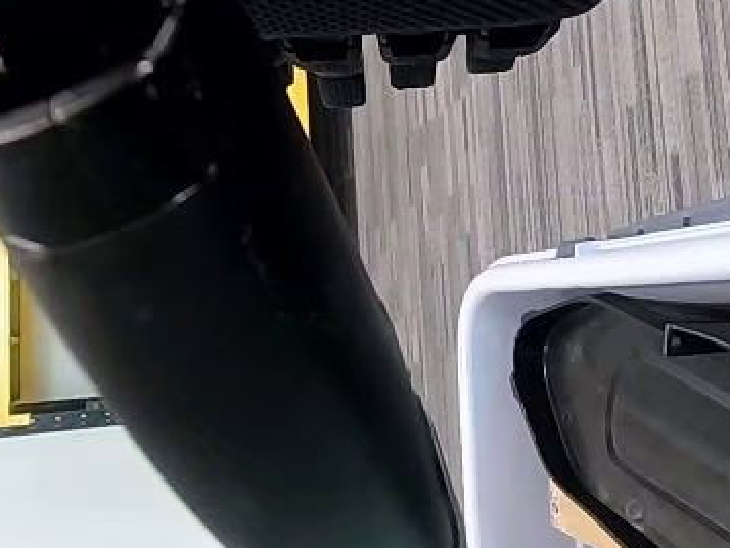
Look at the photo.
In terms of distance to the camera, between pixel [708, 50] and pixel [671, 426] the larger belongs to pixel [708, 50].
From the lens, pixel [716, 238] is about 25 cm away.
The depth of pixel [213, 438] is 7 cm.
